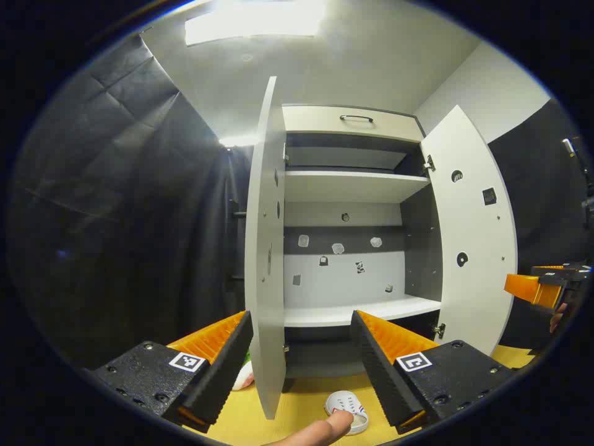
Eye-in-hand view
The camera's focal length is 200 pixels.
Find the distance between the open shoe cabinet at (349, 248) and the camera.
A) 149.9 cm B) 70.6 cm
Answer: B
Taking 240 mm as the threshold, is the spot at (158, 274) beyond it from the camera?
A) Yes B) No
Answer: A
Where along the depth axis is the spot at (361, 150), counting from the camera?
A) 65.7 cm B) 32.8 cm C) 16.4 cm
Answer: A
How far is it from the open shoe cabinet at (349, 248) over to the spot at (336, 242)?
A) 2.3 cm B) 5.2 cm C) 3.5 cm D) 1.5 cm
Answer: B
